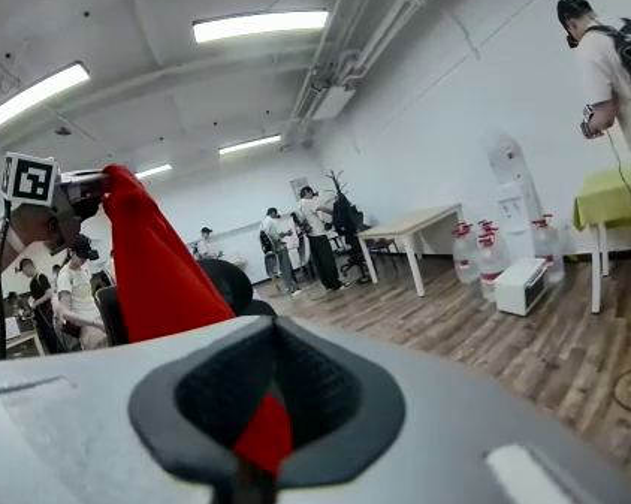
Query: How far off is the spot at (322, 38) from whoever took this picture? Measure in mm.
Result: 1820
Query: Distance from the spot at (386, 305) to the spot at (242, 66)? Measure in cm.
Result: 362.9
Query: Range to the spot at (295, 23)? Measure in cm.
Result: 138.6
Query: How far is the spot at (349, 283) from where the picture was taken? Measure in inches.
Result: 146.8
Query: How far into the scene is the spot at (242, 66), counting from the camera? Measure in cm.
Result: 235.5
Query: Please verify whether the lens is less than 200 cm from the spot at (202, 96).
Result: no
